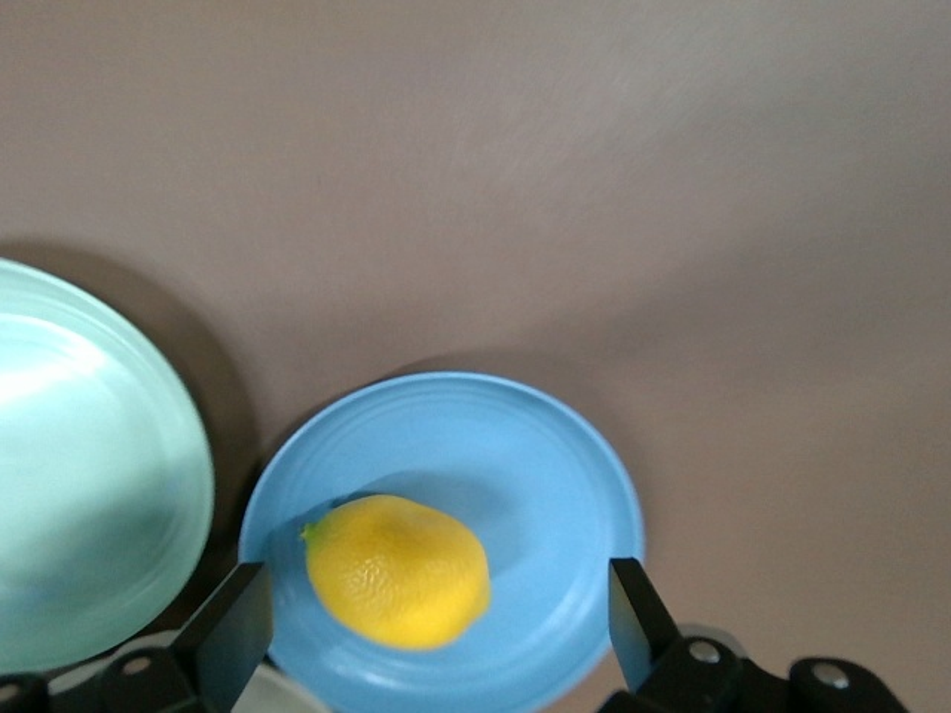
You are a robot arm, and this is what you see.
Tell me: the lemon at pixel (397, 571) or the blue plate at pixel (477, 446), which is nearer the camera?
Answer:
lemon
